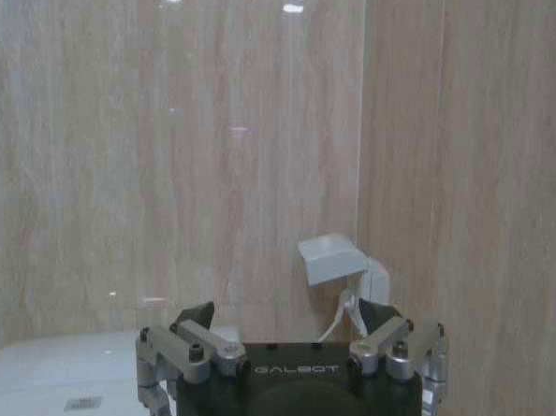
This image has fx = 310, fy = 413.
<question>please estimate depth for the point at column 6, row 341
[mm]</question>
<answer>About 590 mm.</answer>
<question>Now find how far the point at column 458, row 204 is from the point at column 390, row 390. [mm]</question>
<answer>I get 309 mm.</answer>
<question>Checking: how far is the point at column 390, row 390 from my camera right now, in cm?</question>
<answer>About 12.5 cm.</answer>
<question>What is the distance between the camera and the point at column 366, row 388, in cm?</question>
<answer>About 12.5 cm from the camera.</answer>
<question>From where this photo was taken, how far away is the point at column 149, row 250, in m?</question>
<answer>I'd estimate 0.616 m.</answer>
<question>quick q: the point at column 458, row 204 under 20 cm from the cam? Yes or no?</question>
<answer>No</answer>
